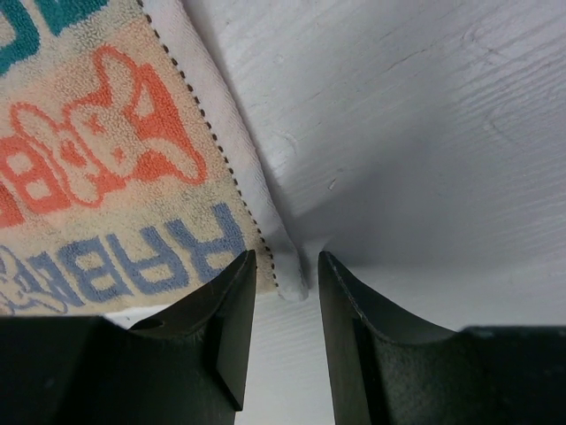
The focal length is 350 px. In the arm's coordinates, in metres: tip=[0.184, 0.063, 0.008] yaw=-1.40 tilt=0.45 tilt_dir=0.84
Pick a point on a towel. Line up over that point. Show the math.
Towel: pixel (134, 194)
Spot straight below the gripper: (289, 255)
Error right in the picture ≈ -0.073 m
Error up in the picture ≈ 0.021 m
Picture right, in the arm's axes = (cos(yaw), sin(yaw)) = (cos(-1.40), sin(-1.40)) = (0.170, -0.985)
Picture up, in the arm's axes = (-sin(yaw), cos(yaw)) = (0.985, 0.170)
Move = error right · picture right + error up · picture up = -0.073 · (0.170, -0.985) + 0.021 · (0.985, 0.170) = (0.008, 0.075) m
New position = tip + move = (0.184, 0.063) + (0.008, 0.075) = (0.192, 0.138) m
Distance to move = √(0.008² + 0.075²) = 0.075 m
Lined up to begin with (within 0.02 m)? 0.075 ≥ 0.02, so no
